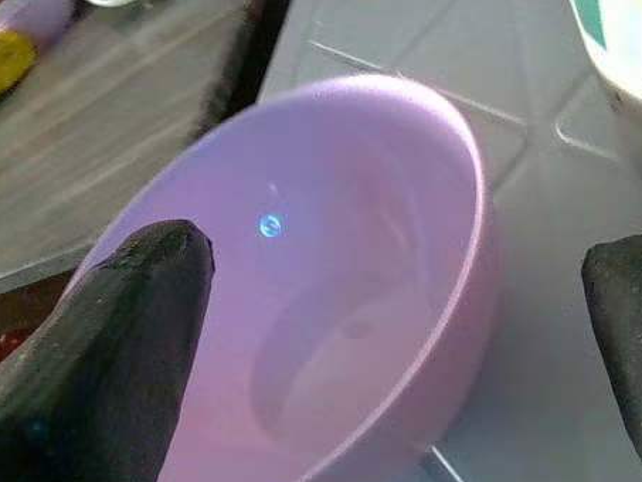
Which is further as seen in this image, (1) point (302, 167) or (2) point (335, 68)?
(2) point (335, 68)

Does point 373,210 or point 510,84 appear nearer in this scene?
point 373,210

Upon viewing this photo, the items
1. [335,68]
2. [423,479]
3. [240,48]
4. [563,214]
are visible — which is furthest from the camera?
[240,48]

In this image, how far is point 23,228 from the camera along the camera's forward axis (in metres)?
0.443

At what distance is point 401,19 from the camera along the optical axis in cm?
33.3

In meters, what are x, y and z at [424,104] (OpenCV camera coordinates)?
(0.027, -0.036, 0.149)

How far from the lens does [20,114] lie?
68.7 centimetres

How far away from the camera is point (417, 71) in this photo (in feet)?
0.942

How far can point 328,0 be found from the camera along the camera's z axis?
41.5 cm

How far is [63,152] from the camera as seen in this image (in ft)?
1.653

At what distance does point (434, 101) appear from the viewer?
0.144 meters

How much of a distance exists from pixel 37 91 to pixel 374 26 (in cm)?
53.1

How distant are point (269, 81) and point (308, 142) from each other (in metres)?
0.199

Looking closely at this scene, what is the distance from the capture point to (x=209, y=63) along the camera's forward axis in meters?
0.447

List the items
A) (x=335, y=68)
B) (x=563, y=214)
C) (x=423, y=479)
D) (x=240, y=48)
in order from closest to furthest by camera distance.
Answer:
(x=423, y=479)
(x=563, y=214)
(x=335, y=68)
(x=240, y=48)

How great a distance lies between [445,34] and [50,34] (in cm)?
75.6

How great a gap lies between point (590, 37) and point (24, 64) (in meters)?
0.864

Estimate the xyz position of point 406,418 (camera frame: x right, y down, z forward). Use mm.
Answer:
(16, 33, 107)

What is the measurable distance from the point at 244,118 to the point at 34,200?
337 millimetres

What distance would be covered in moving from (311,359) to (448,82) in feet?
0.477

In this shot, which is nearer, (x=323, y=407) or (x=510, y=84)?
(x=323, y=407)

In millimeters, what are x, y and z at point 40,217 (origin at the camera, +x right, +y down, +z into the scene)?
(-211, -18, 437)

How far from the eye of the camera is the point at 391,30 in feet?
1.083
